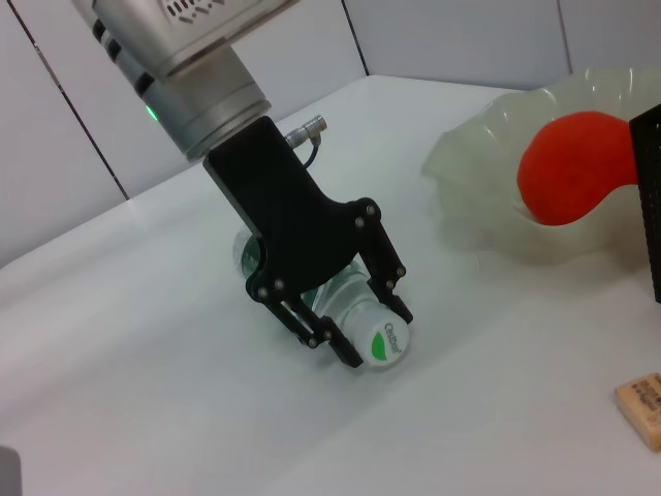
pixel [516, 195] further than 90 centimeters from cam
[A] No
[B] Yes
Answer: A
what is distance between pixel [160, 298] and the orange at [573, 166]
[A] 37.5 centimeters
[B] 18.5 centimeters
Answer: A
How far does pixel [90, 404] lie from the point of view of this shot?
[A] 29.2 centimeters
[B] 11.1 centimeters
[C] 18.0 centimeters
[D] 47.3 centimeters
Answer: D
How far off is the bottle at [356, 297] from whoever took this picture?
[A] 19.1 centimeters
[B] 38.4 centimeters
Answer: B
